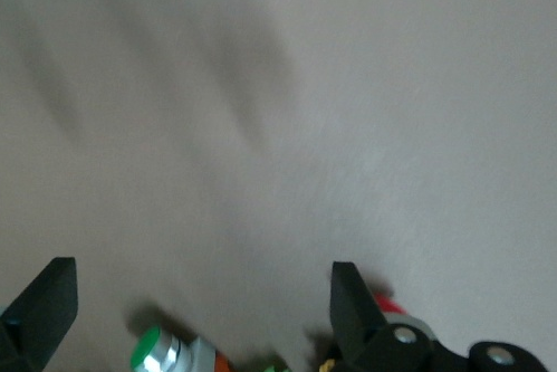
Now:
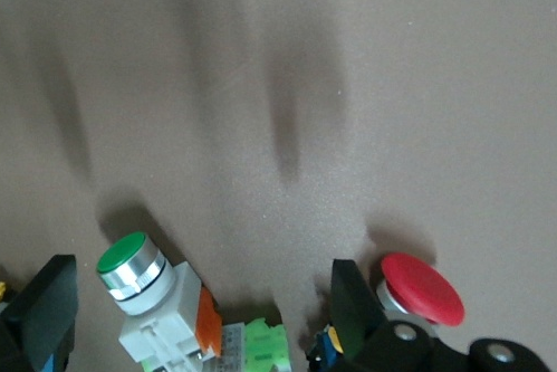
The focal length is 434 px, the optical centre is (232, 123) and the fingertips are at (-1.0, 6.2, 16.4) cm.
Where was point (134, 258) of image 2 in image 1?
[154, 349]
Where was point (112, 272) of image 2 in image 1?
[140, 364]
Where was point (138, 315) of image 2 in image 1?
out of view
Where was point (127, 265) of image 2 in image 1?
[150, 356]
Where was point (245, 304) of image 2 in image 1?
[254, 359]
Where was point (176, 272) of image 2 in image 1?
[191, 349]
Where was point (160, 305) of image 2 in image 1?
out of view
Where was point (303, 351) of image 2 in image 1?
out of view
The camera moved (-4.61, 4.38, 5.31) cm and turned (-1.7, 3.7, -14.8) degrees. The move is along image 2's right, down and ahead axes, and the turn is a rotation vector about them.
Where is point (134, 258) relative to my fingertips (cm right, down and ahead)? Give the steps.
In image 1: (154, 349)
Lens distortion: small
Corrected for the turn = (154, 349) rotated by (1.7, -3.7, 14.8) degrees = (72, 306)
Shift in x = 72 - 134 = -62 px
Pixels from centre = 72 - 232 = -160 px
Depth = (focal length · move right - pixels from centre · move ahead) / shift = (434 · (-4.61) - (-160) · 5.31) / (-62) = (-2000.74 - (-849.6)) / (-62) = -1151.14 / (-62) = 18.6 cm
Right of the camera = (x - centre x) · depth / focal length = (134 - 232) · 18.6 / 434 = -4.2 cm
Down from the camera = (y - centre y) · depth / focal length = (258 - 123) · 18.6 / 434 = 5.8 cm
From the fingertips = (right, down, depth) - fingertips = (-4.2, 5.8, 18.6) - (-1.0, 6.2, 16.4) = (-3.2, -0.4, 2.2) cm
Between the fingers? no
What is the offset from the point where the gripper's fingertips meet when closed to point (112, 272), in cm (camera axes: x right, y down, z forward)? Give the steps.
In image 1: (140, 364)
Lens distortion: small
Corrected for the turn = (140, 364) rotated by (1.7, -3.7, 14.8) degrees = (55, 317)
Shift in x = 55 - 112 = -57 px
Pixels from centre = 55 - 232 = -177 px
Depth = (focal length · move right - pixels from centre · move ahead) / shift = (434 · (-4.61) - (-177) · 5.31) / (-57) = (-2000.74 - (-939.87)) / (-57) = -1060.87 / (-57) = 18.6 cm
Right of the camera = (x - centre x) · depth / focal length = (112 - 232) · 18.6 / 434 = -5.1 cm
Down from the camera = (y - centre y) · depth / focal length = (272 - 123) · 18.6 / 434 = 6.4 cm
From the fingertips = (right, down, depth) - fingertips = (-5.1, 6.4, 18.6) - (-1.0, 6.2, 16.4) = (-4.1, 0.2, 2.2) cm
Between the fingers? no
